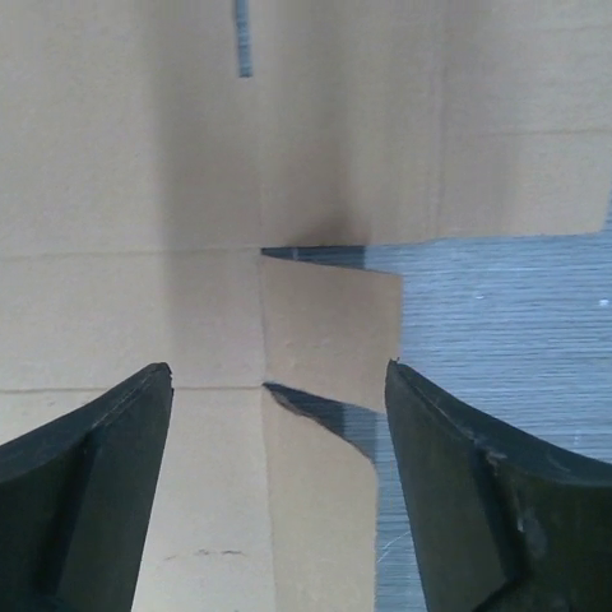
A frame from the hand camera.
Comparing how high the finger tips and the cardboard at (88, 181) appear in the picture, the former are lower.
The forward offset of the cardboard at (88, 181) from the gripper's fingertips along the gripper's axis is 0.077 metres.
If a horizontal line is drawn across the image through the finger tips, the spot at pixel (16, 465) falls below it.
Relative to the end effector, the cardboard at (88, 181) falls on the left.
